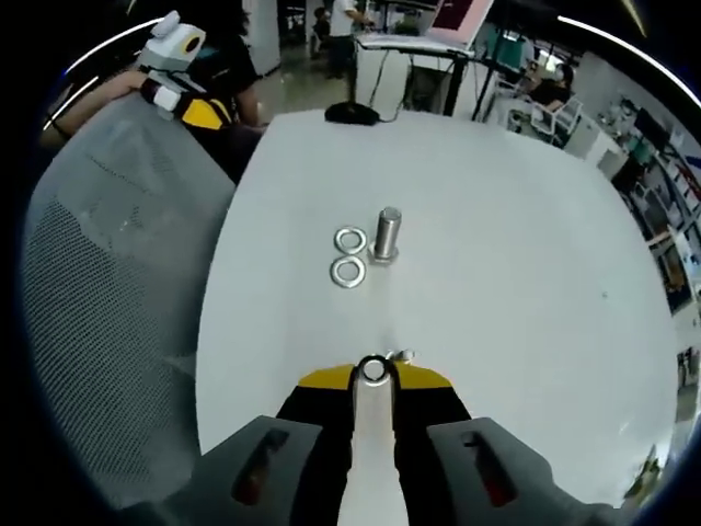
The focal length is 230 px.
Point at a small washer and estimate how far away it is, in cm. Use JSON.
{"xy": [348, 260], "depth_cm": 24.4}
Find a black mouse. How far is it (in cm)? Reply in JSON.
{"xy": [344, 112], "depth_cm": 38.4}
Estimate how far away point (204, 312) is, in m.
0.202
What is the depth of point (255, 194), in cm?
29.1
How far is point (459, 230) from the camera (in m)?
0.276
